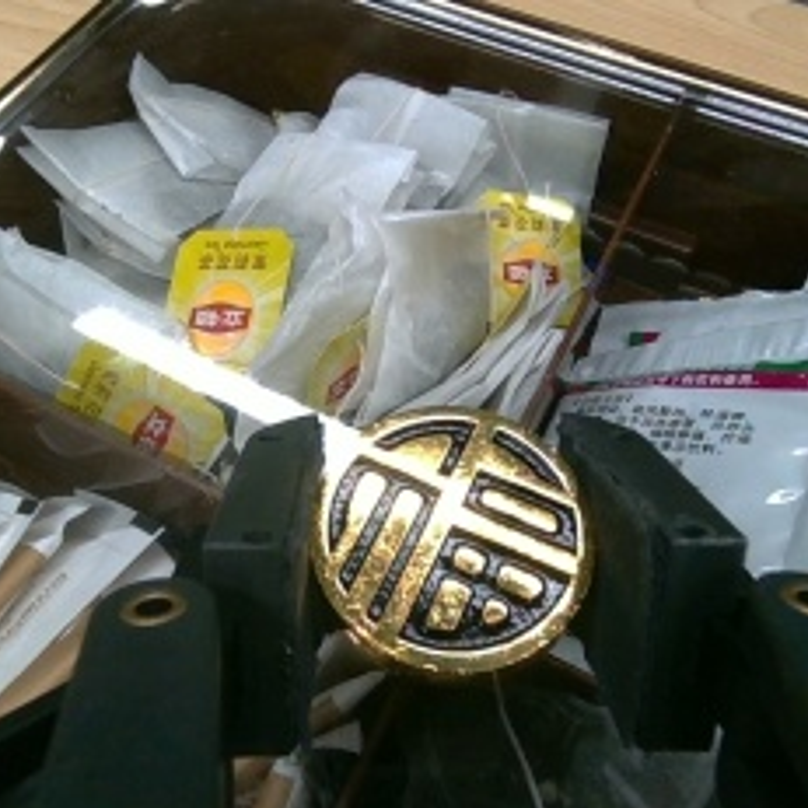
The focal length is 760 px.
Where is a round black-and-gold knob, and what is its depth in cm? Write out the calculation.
Position in the image: (452, 540)
Edge pixels: (427, 410), (471, 672)
Span in the image = sqrt((471 - 427)**2 + (672 - 410)**2) = 266 px
Physical span ~ 3.0 cm
Depth = focal length * physical span / span in the image = 760 * 3.0 / 266 = 8.6 cm
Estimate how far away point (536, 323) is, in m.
0.140
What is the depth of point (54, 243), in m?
0.166
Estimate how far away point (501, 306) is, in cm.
15.6
